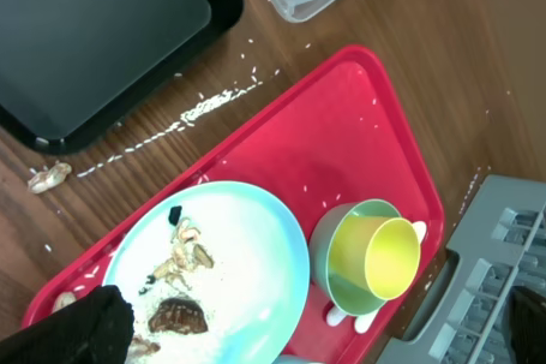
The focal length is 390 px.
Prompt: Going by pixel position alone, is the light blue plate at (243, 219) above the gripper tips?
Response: Yes.

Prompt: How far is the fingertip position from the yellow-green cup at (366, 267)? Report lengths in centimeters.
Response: The gap is 24.6cm.

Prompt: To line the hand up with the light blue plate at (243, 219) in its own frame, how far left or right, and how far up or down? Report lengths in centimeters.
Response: It's 6.5cm left and 12.0cm down in the gripper's frame.

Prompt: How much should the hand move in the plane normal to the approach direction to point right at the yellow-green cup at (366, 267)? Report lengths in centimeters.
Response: Aligning the claw with the yellow-green cup at (366, 267) in the tool frame takes 4.3cm right and 15.0cm down.

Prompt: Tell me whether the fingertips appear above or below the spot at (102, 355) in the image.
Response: The fingertips appear above the spot at (102, 355) in the image.

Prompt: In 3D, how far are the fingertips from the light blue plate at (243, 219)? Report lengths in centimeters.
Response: 25.7cm.

